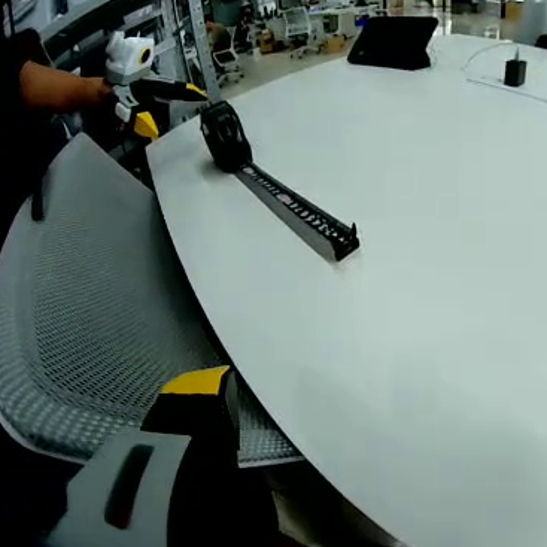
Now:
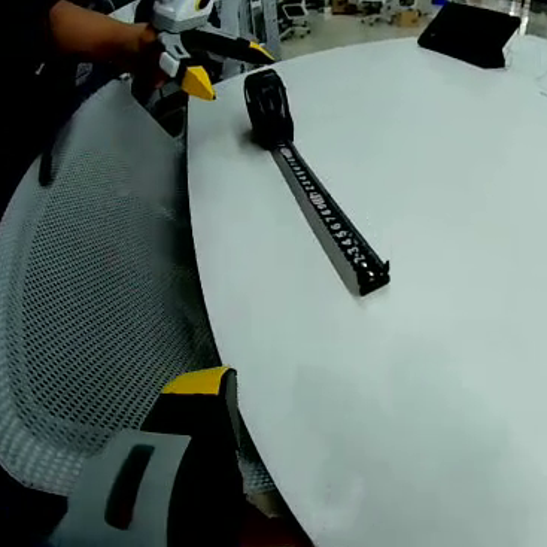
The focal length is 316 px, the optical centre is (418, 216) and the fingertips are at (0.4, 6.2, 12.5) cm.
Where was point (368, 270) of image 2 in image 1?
[339, 237]
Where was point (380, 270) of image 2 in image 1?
[349, 234]
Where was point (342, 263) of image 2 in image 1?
[315, 239]
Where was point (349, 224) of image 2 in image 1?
[315, 208]
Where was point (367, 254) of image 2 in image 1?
[335, 226]
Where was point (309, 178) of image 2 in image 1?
[273, 184]
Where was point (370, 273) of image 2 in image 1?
[341, 239]
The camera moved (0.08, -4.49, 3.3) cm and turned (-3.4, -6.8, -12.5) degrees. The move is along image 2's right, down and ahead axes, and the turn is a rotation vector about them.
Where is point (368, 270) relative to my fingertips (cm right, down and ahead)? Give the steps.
In image 1: (339, 237)
Lens distortion: small
With the camera's turn undone = (339, 237) rotated by (3.4, 6.8, 12.5) degrees = (377, 205)
Parallax in y = 205 - 270 = -65 px
Pixels from centre = 205 - 216 = -11 px
Depth = (focal length * move down - pixels from centre * move ahead) / parallax = (316 * (-4.49) - (-11) * 3.3) / (-65) = (-1418.84 - (-36.3)) / (-65) = -1382.54 / (-65) = 21.3 cm
Right of the camera = (x - centre x) * depth / focal length = (368 - 418) * 21.3 / 316 = -3.4 cm
Down from the camera = (y - centre y) * depth / focal length = (270 - 216) * 21.3 / 316 = 3.6 cm
Offset = (right, down, depth) - fingertips = (-3.4, 3.6, 21.3) - (0.4, 6.2, 12.5) = (-3.8, -2.6, 8.8) cm
Between the fingers? no
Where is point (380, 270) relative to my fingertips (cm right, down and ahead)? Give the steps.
In image 1: (349, 234)
Lens distortion: small
With the camera's turn undone = (349, 234) rotated by (3.4, 6.8, 12.5) degrees = (387, 204)
Parallax in y = 204 - 270 = -66 px
Pixels from centre = 204 - 216 = -12 px
Depth = (focal length * move down - pixels from centre * move ahead) / parallax = (316 * (-4.49) - (-12) * 3.3) / (-66) = (-1418.84 - (-39.6)) / (-66) = -1379.24 / (-66) = 20.9 cm
Right of the camera = (x - centre x) * depth / focal length = (380 - 418) * 20.9 / 316 = -2.5 cm
Down from the camera = (y - centre y) * depth / focal length = (270 - 216) * 20.9 / 316 = 3.6 cm
Offset = (right, down, depth) - fingertips = (-2.5, 3.6, 20.9) - (0.4, 6.2, 12.5) = (-2.9, -2.6, 8.4) cm
Between the fingers? no
